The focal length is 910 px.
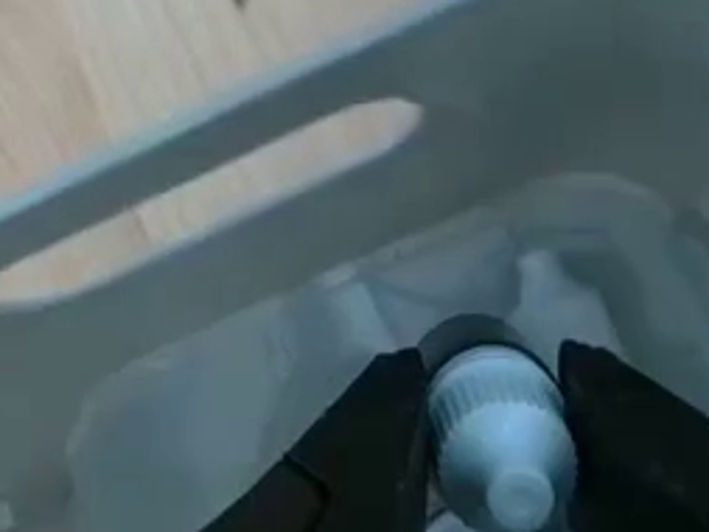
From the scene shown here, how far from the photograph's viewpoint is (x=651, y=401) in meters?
0.087

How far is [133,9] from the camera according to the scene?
0.171 m

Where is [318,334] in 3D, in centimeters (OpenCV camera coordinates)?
(-0.6, 1.2, 16.0)

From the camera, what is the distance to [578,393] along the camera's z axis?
9.3 cm

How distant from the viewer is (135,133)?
0.170 meters

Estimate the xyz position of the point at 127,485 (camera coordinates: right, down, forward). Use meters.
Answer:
(-0.040, 0.039, 0.165)

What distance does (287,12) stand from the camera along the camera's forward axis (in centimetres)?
16.4

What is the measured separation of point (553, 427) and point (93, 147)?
0.112m

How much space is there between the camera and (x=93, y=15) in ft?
0.566

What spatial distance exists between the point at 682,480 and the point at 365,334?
90 millimetres

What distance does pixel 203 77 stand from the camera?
0.549ft

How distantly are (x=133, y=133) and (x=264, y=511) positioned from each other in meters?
0.115

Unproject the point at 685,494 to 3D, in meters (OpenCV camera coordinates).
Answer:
(0.025, 0.017, 0.069)

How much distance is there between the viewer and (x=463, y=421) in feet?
0.308

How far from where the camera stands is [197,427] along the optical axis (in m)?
0.163
